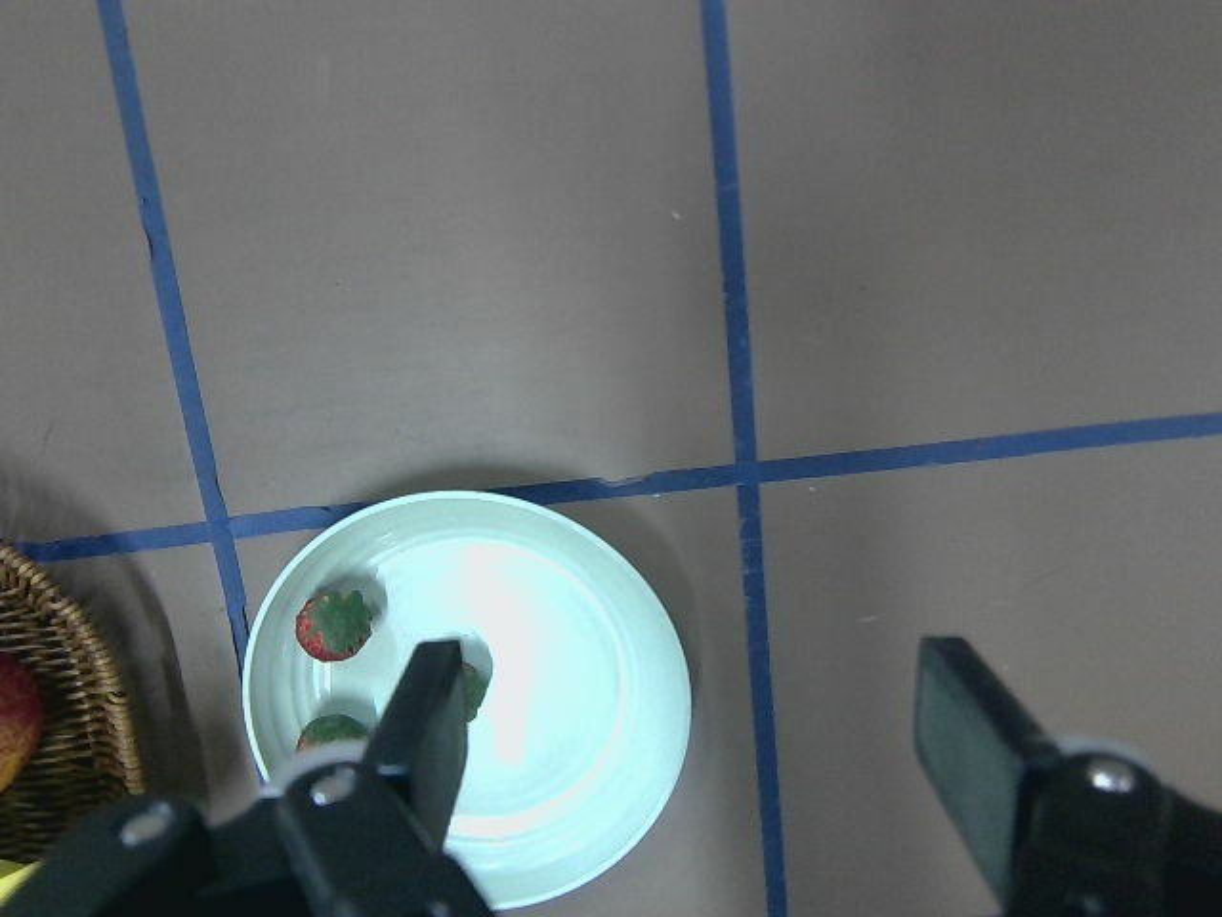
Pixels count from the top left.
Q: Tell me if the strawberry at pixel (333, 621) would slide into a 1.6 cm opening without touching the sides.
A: No
